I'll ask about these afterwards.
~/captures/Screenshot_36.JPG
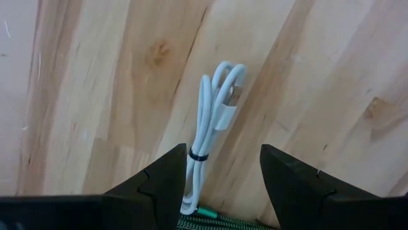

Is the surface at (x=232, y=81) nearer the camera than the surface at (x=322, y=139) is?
yes
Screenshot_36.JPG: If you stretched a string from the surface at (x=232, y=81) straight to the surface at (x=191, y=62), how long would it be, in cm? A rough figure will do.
about 3 cm
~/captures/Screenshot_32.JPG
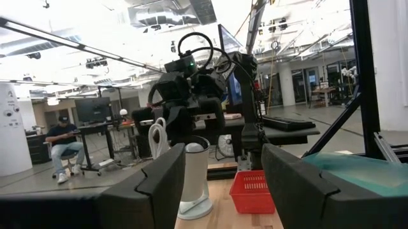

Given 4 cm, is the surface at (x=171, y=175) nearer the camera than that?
no
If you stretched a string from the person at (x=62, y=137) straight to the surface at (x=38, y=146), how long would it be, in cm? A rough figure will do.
about 137 cm
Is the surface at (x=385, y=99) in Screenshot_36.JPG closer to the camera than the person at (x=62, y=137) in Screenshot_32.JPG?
yes
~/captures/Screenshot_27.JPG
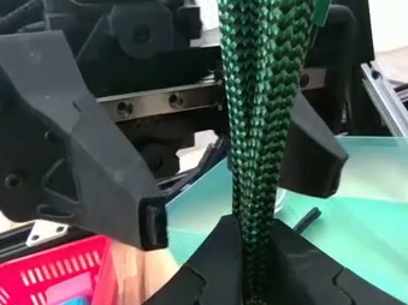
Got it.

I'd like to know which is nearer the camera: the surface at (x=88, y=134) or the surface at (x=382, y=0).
the surface at (x=88, y=134)
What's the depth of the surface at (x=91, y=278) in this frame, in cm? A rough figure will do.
about 35 cm
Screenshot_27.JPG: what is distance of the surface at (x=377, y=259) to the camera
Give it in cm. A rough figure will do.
about 31 cm
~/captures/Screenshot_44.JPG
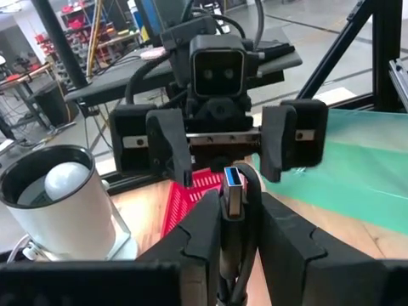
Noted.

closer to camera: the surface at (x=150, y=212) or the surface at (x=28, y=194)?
the surface at (x=28, y=194)
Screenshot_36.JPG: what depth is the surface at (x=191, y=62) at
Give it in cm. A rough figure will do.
about 12 cm
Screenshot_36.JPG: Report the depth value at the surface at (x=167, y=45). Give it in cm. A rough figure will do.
about 12 cm
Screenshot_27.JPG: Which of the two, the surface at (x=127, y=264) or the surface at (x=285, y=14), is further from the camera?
the surface at (x=127, y=264)
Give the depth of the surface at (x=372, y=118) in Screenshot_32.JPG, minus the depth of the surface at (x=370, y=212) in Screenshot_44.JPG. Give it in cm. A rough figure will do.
26 cm
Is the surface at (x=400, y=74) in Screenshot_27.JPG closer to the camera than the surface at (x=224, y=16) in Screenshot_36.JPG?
no
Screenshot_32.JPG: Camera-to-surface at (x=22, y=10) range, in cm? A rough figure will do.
about 286 cm
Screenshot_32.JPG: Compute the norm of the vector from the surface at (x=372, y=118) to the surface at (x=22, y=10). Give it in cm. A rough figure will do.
about 405 cm
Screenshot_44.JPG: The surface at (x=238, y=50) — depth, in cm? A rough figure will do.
about 22 cm
